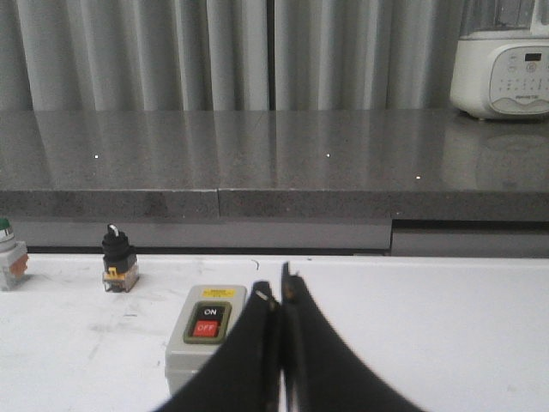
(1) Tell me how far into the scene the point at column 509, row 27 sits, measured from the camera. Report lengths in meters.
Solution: about 0.834 meters
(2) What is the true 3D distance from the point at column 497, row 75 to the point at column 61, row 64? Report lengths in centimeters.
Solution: about 105.0 centimeters
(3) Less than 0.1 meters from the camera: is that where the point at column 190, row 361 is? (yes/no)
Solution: no
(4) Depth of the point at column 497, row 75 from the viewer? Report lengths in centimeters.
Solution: about 79.7 centimeters
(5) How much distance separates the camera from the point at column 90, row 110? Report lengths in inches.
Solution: about 45.3 inches
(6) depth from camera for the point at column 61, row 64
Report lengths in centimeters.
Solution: about 113.8 centimeters
